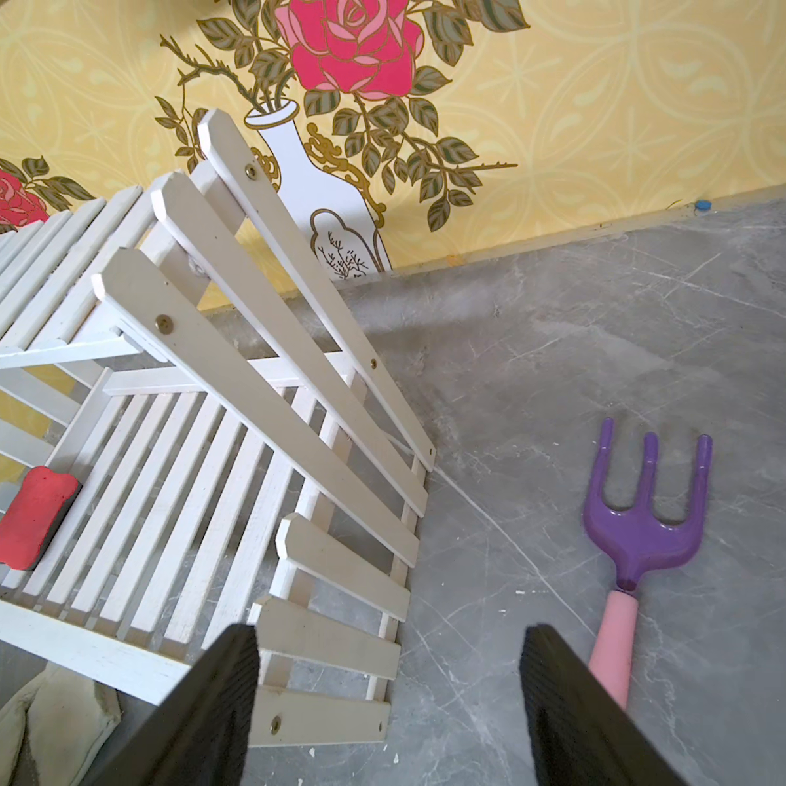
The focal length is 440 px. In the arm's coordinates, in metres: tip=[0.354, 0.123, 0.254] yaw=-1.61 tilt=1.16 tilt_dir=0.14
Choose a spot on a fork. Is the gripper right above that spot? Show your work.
Fork: pixel (640, 518)
Where the gripper would land: (533, 728)
Error right in the picture: about 0.095 m
Error up in the picture: about 0.111 m
Picture right, in the arm's axes = (cos(yaw), sin(yaw)) = (cos(-1.61), sin(-1.61)) = (-0.039, -0.999)
Picture up, in the arm's axes = (-sin(yaw), cos(yaw)) = (0.999, -0.039)
Move = error right * picture right + error up * picture up = 0.095 * (-0.039, -0.999) + 0.111 * (0.999, -0.039) = (0.107, -0.099) m
Target = tip + move = (0.354, 0.123) + (0.107, -0.099) = (0.461, 0.024) m
Distance to move = sqrt(0.107^2 + (-0.099)^2) = 0.146 m
Lined up (within 0.02 m)? 0.146 >= 0.02, so no
